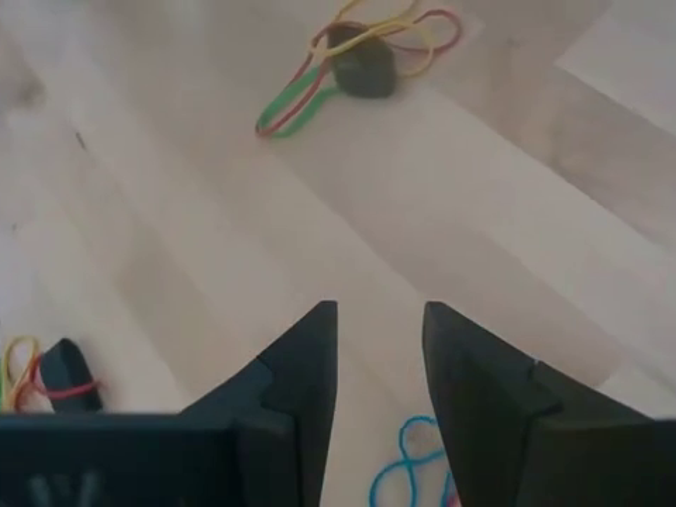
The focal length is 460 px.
### Quick one: depth of pixel (358, 383)?
24.2 cm

### Which one is less deep in the scene, pixel (183, 73) or pixel (245, 292)?
pixel (245, 292)

### Say which is more distant from the camera: pixel (117, 137) or pixel (185, 261).
pixel (117, 137)

### What's the distance to pixel (609, 213) from the camera position?
22.0 cm

### How far from the camera would you say pixel (126, 376) is?
29.3 cm

